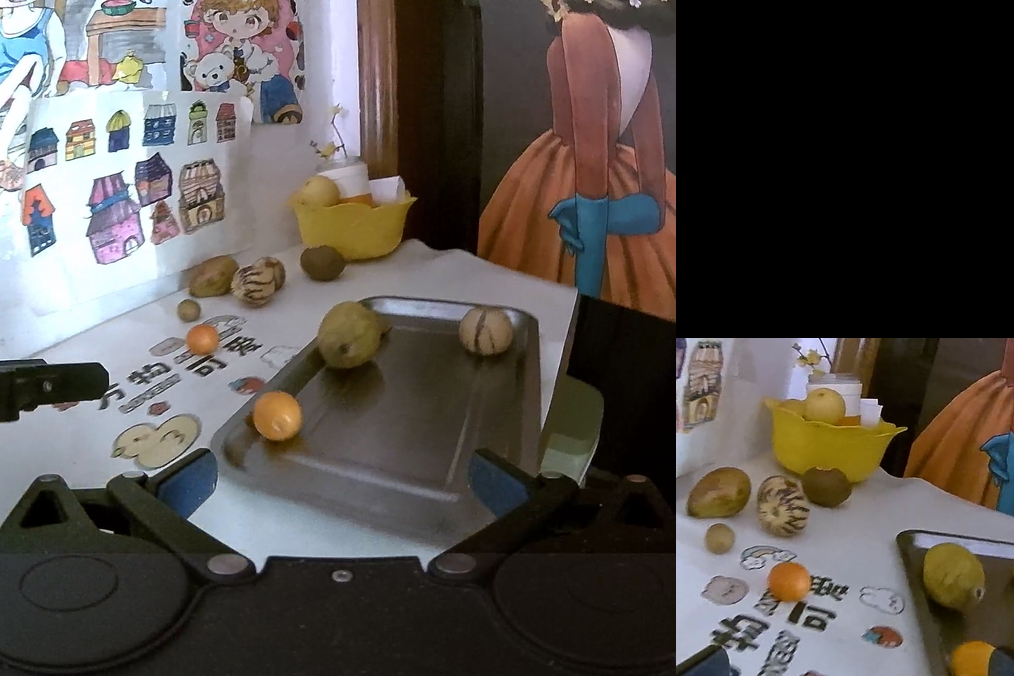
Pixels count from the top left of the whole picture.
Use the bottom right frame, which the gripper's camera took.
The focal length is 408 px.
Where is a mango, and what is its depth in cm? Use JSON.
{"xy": [720, 492], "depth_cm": 39.0}
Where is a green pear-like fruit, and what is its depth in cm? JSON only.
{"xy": [952, 575], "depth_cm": 33.0}
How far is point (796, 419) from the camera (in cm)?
51.9
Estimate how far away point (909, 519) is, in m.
0.536
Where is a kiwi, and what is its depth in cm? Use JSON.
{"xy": [827, 486], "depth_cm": 49.3}
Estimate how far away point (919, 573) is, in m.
0.395
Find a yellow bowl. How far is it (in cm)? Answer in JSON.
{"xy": [828, 444], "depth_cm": 53.0}
